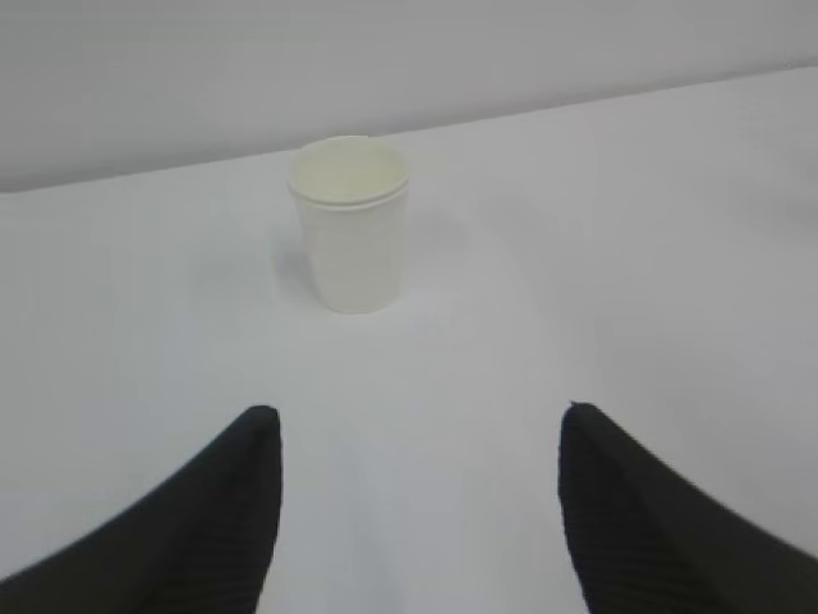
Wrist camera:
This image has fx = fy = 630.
Can the hand, opened 2 cm, get around the cup at pixel (349,224)? (Y/N)

N

How long is the cup at pixel (349,224), measured along its longest visible side? Use cm.

I'd guess 10.4 cm.

Estimate depth: the cup at pixel (349,224). Use cm.

Approximately 32.6 cm.

